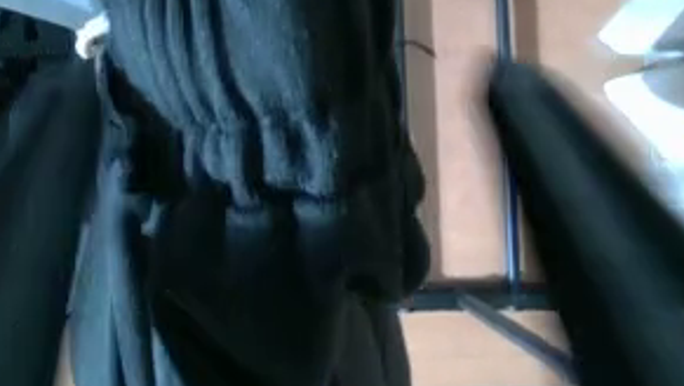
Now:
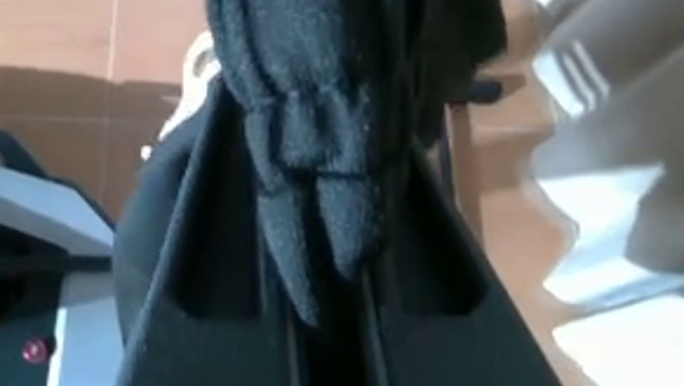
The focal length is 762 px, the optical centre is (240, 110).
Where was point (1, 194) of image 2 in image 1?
out of view
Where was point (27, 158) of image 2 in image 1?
out of view
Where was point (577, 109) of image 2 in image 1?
out of view
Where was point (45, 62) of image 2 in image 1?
out of view
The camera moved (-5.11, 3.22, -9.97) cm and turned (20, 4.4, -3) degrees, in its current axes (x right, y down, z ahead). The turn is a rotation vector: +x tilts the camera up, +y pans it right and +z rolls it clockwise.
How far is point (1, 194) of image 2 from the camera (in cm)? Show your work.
In image 1: out of view, so can't triangulate
Depth by eye ~ 102.9 cm
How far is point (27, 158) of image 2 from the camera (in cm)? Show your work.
In image 1: out of view, so can't triangulate
Depth by eye ~ 108.2 cm
